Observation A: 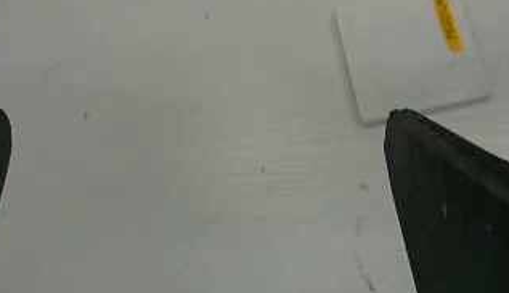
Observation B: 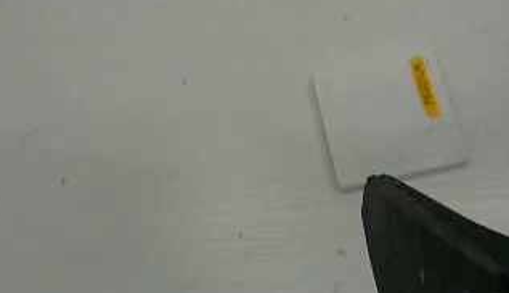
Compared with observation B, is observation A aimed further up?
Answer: No.
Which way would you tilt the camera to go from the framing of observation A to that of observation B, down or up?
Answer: Up.
